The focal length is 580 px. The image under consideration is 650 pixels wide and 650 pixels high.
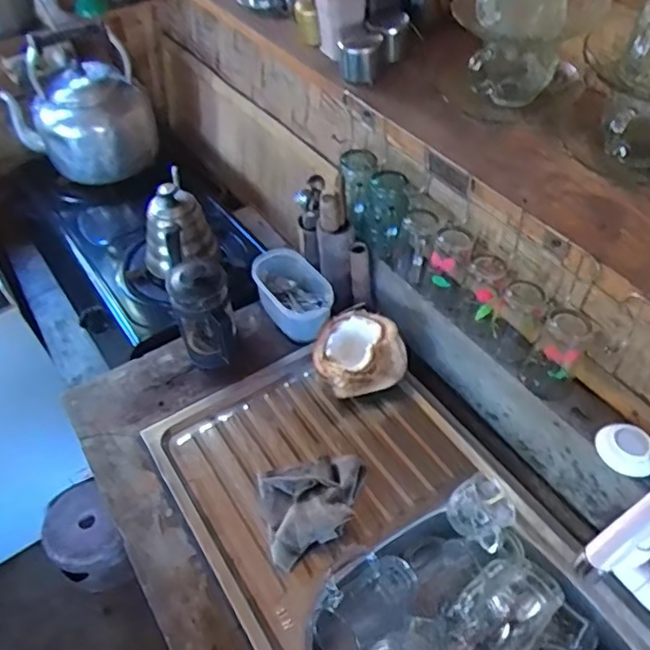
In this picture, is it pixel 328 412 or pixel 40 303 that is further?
pixel 40 303

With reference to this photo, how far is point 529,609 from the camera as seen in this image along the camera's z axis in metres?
0.69

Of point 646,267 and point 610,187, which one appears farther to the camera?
point 610,187

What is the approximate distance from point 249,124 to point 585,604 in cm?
106.4

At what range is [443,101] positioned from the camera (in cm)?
61.7

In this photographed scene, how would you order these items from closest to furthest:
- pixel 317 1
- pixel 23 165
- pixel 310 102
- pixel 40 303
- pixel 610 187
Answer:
1. pixel 610 187
2. pixel 317 1
3. pixel 310 102
4. pixel 40 303
5. pixel 23 165

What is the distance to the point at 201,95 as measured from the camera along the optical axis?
148.1 centimetres

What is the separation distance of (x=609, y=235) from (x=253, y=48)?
3.181 feet

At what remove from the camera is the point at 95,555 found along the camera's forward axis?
1.50 metres

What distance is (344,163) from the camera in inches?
37.26

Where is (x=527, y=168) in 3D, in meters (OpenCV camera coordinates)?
(0.190, -0.147, 0.550)

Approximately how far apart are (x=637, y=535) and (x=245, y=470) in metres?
0.56

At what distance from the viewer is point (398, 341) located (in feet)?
2.87

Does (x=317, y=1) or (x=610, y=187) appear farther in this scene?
(x=317, y=1)

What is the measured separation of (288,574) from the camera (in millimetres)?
741

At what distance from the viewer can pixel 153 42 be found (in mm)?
1605

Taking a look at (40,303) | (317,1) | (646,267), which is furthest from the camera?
(40,303)

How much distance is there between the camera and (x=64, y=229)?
144.6cm

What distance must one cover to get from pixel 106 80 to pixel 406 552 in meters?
1.12

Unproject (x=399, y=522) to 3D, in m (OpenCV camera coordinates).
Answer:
(0.100, 0.266, 0.784)

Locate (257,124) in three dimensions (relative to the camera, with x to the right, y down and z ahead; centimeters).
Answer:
(-13.8, -41.3, 120.9)

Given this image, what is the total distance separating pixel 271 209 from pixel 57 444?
2.649ft

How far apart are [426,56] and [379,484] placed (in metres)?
0.55
